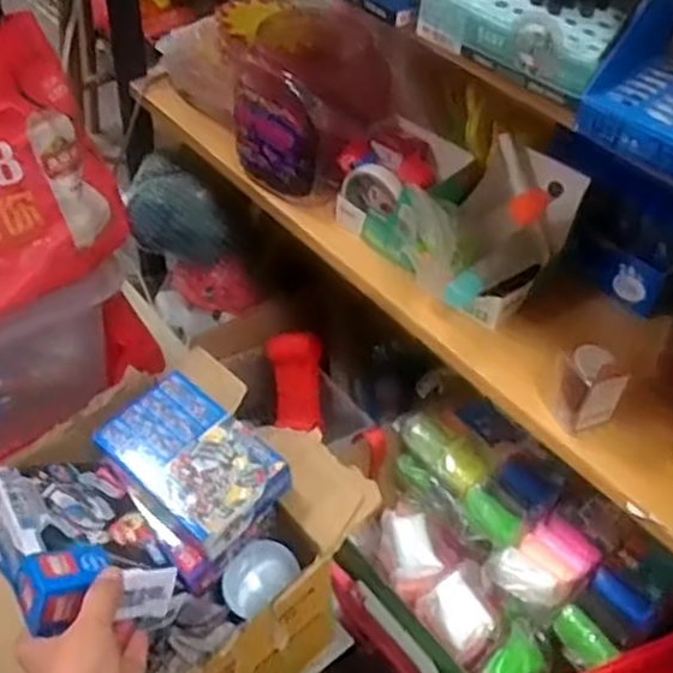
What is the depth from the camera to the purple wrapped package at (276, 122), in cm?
83.3
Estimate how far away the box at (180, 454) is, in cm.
72.8
